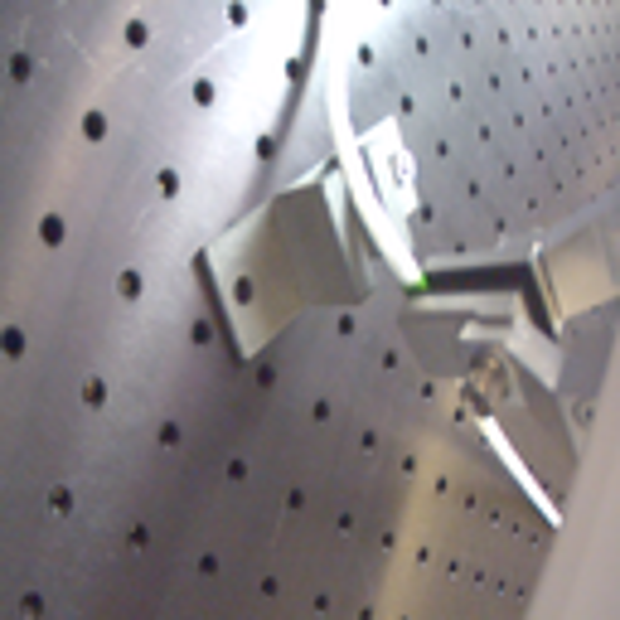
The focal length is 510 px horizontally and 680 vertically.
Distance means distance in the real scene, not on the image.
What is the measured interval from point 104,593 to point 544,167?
26.4 centimetres

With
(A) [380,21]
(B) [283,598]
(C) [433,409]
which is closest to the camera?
(B) [283,598]

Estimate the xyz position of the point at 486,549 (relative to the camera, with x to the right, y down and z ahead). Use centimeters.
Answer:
(8.8, 9.0, 23.9)

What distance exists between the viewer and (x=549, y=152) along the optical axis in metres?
0.268

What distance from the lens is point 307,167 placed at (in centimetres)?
16.9

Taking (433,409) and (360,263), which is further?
(433,409)

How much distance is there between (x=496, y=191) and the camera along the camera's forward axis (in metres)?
0.235

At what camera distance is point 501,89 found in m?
0.238

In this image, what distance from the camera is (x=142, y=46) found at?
0.134m

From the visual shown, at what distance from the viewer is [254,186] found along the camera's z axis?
157mm

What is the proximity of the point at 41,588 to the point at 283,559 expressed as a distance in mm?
81

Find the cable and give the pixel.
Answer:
(346, 147)

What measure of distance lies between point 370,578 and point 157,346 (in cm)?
11.1

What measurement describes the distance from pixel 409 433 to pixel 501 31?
166 mm

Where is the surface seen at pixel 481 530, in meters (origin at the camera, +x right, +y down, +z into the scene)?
(0.083, 0.081, 0.236)

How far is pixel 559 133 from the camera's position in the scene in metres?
0.276

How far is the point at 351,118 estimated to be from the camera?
180mm
